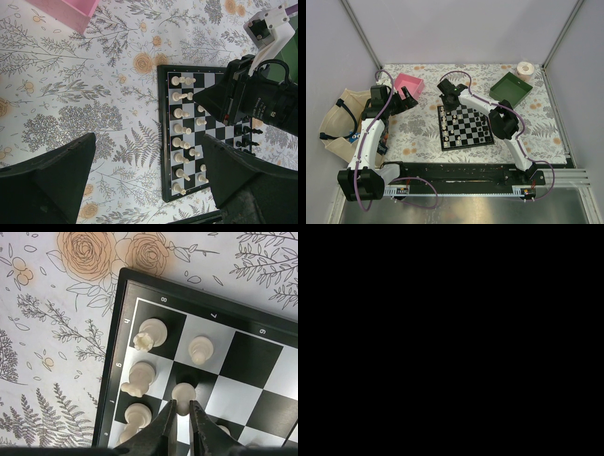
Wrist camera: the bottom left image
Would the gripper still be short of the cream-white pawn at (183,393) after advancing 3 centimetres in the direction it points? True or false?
false
